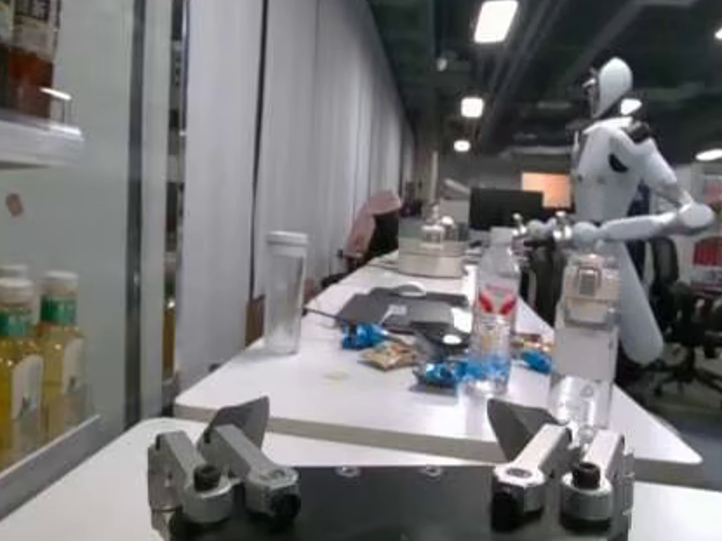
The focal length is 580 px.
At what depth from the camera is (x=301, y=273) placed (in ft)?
3.059

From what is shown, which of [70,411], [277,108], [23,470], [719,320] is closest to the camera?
[23,470]

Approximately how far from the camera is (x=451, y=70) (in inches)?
302.88

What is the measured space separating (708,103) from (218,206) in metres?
6.912

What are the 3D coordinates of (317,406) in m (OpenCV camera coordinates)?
(-0.054, 0.165, 0.696)

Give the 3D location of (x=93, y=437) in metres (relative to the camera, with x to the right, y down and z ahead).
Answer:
(-0.349, 0.217, 0.730)

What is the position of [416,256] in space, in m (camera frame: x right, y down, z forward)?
(0.214, -0.054, 2.251)

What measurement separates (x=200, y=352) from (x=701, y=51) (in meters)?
7.251

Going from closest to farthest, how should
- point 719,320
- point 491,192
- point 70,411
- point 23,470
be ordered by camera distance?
point 23,470 → point 70,411 → point 719,320 → point 491,192

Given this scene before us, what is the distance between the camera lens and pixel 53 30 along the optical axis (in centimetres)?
64.1

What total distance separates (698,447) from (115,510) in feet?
9.956

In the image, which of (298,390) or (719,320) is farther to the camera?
(719,320)

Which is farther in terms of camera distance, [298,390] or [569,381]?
[298,390]

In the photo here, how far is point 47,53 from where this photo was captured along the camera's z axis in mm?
641

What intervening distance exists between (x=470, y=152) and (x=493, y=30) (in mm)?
1760

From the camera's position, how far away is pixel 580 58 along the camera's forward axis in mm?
7193

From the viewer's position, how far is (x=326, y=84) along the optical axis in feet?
15.316

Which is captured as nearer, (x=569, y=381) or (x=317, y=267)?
(x=569, y=381)

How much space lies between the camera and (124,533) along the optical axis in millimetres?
402

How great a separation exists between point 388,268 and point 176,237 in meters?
1.735

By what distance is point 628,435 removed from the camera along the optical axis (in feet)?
2.196

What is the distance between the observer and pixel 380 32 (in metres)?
7.347

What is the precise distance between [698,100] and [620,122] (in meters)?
6.312
